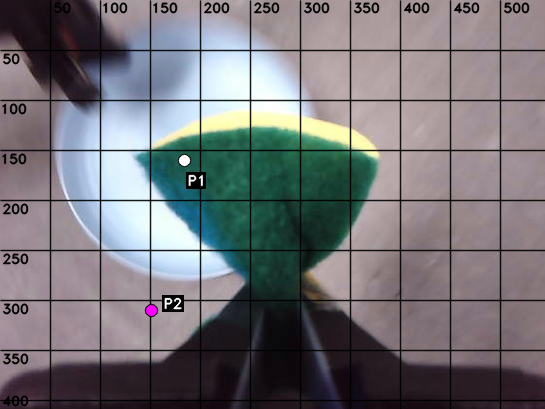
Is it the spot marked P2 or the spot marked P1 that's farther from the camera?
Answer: The spot marked P2
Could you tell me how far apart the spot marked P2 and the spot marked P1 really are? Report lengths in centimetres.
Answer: Approximately 29.7cm
